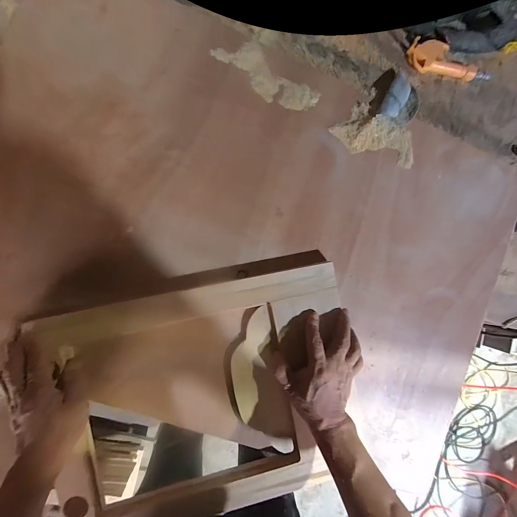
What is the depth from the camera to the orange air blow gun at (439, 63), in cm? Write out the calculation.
Edge pixels: (406, 57), (489, 75)
Actual size parallel to the image plane: about 16.1 cm
Size in pixels = sqrt((489 - 406)^2 + (75 - 57)^2) = 85 px
Focal length: about 240 px
Depth = focal length * actual size / size in pixels = 240 * 16.1 / 85 = 45.5 cm
